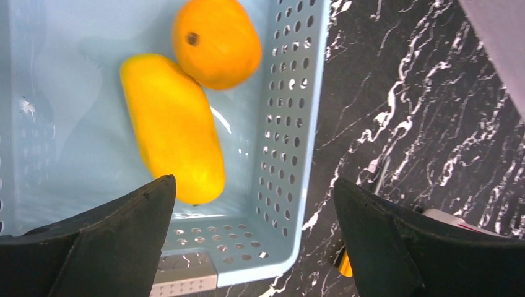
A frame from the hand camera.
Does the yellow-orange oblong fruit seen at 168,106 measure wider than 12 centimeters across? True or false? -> false
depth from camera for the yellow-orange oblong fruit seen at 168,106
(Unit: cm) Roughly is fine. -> About 18 centimeters from the camera.
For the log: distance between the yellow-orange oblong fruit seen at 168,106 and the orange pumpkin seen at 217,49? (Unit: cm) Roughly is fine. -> Just about 5 centimeters.
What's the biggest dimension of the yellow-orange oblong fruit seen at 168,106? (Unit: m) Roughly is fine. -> Around 0.11 meters long.
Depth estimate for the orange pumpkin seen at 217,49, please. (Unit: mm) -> I'd estimate 177 millimeters.
